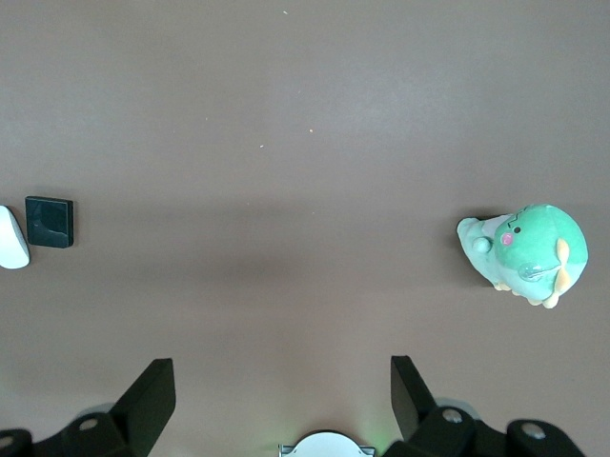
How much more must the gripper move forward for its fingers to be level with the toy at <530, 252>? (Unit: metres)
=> 0.282 m
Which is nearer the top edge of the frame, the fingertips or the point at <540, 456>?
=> the fingertips
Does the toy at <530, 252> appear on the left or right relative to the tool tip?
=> right
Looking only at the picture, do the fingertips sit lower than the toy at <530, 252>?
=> yes
